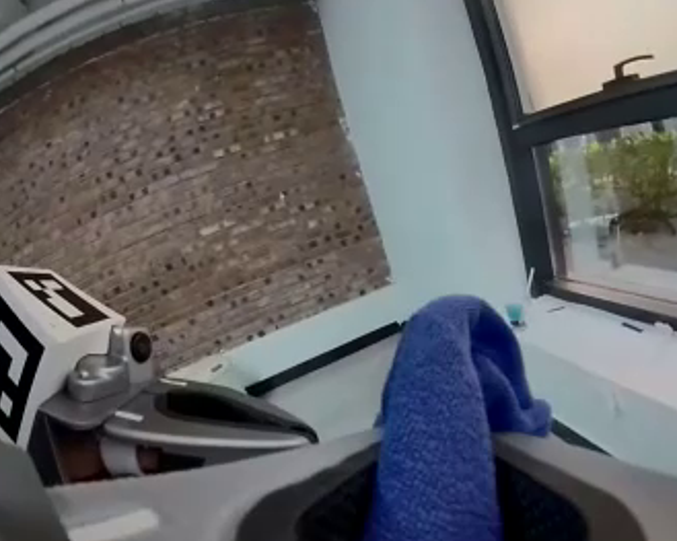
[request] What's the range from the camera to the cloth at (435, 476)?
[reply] 2.3 in
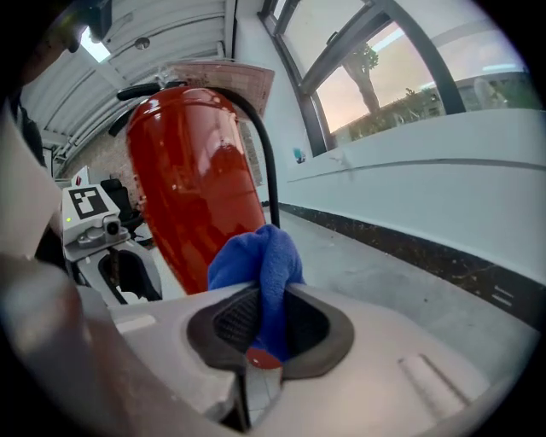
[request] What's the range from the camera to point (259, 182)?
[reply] 79.4 in
